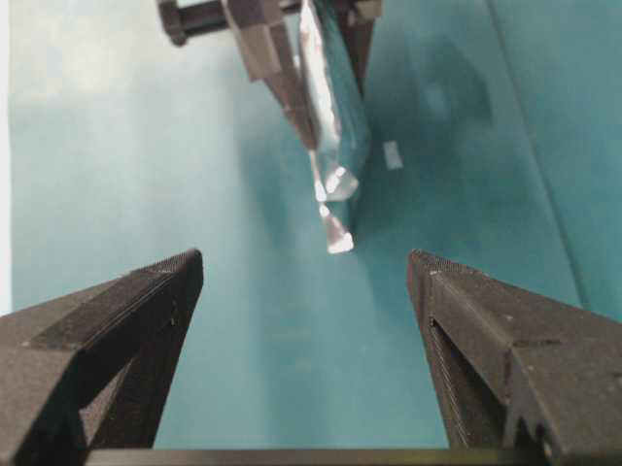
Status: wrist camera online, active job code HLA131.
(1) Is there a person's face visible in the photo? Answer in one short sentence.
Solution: No, there is no person's face in the photo.
(2) Compare the depth of pixel x=312, y=269 and the spot @ x=335, y=127; which is closer to the camera?
Solution: spot @ x=335, y=127
(3) If you measured straight from the small white tag @ x=394, y=156 to the spot @ x=335, y=127 with a ruler, what would you get? In centimeters, please. Leave out the unit.
Solution: 13.2
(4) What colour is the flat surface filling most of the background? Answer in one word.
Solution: Teal
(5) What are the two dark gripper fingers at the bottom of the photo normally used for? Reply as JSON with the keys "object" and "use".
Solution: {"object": "gripper fingers", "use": "grasping and holding objects"}
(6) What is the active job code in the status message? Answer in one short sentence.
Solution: The active job code is HLA131.
(7) Find the depth of the small white tag @ x=394, y=156. In centimeters, please. Leave out the unit.
Solution: 39.4
